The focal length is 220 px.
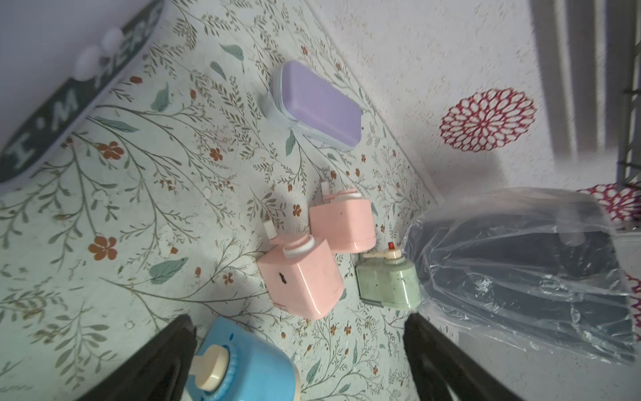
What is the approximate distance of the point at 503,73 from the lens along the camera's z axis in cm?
42.3

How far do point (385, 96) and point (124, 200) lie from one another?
1.744ft

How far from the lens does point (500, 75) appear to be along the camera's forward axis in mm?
427

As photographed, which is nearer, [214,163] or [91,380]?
[91,380]

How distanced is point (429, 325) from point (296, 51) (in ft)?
1.245

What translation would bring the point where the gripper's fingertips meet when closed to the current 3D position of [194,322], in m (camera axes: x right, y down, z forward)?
(-0.102, 0.057, 0.112)

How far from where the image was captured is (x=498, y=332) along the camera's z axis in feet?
1.223

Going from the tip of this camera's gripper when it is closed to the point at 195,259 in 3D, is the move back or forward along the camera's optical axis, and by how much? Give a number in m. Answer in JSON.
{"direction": "forward", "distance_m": 0.120}

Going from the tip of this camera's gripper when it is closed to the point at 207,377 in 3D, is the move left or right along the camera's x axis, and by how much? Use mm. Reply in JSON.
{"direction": "left", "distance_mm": 65}

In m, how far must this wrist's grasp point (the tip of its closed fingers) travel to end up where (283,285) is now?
0.139

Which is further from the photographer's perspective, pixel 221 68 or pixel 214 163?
pixel 221 68

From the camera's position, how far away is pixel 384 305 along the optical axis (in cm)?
33.8

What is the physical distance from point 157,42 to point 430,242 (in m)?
0.502

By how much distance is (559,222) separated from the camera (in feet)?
1.103

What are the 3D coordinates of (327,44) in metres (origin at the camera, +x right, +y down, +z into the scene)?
(0.042, -0.264, 0.412)

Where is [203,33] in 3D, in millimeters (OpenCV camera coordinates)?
(-115, -174, 253)

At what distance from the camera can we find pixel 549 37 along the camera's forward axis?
36.3cm

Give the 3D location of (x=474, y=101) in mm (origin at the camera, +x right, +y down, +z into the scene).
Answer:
(363, -195, 479)

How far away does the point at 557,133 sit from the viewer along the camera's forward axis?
1.545ft

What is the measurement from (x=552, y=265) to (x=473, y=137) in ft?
1.059

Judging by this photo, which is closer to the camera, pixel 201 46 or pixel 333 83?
pixel 201 46

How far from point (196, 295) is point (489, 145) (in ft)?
2.226

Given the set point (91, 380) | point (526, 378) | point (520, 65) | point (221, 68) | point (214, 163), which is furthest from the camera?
point (526, 378)

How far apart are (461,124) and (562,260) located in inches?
12.72

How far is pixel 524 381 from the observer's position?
0.582 metres

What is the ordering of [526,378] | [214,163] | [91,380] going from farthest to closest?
[526,378]
[214,163]
[91,380]

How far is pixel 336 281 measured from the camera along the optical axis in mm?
228
